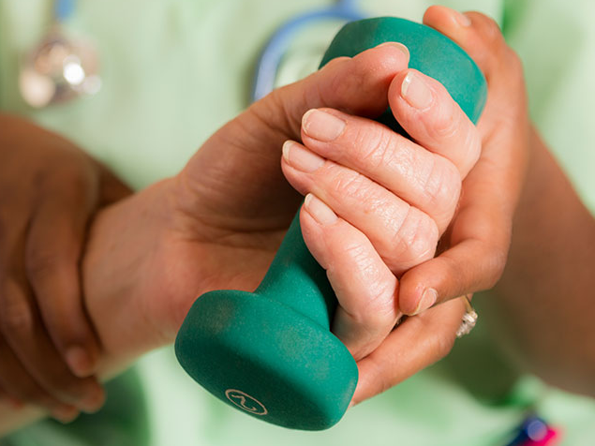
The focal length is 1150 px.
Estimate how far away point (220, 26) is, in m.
0.611
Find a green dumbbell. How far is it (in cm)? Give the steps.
Pixel: (294, 289)
Edges: (241, 408), (432, 28)
Apparent size = √((432 − 241)² + (408 − 28)²) = 425 px
True size ≈ 14.6 cm
Depth = focal length × true size ÷ apparent size = 1150 × 14.6 ÷ 425 = 39.5 cm
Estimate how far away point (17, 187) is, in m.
0.598
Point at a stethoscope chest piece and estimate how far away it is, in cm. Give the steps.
Pixel: (58, 70)
Edges: (19, 88), (96, 54)
Apparent size = √((96 − 19)² + (88 − 54)²) = 84 px
True size ≈ 4.7 cm
Depth = focal length × true size ÷ apparent size = 1150 × 4.7 ÷ 84 = 64.3 cm
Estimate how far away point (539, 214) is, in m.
0.452
